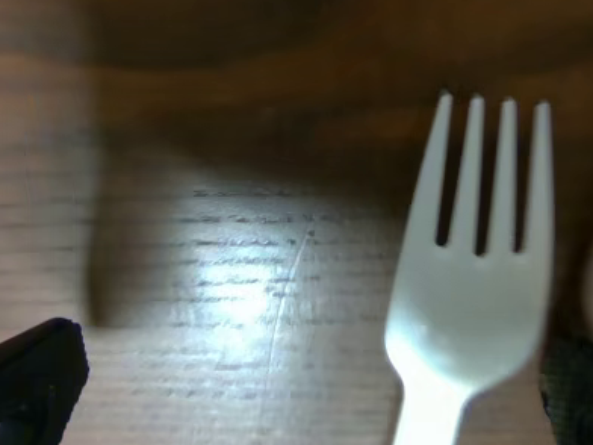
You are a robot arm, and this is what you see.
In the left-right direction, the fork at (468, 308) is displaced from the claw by 2.7 cm to the right.
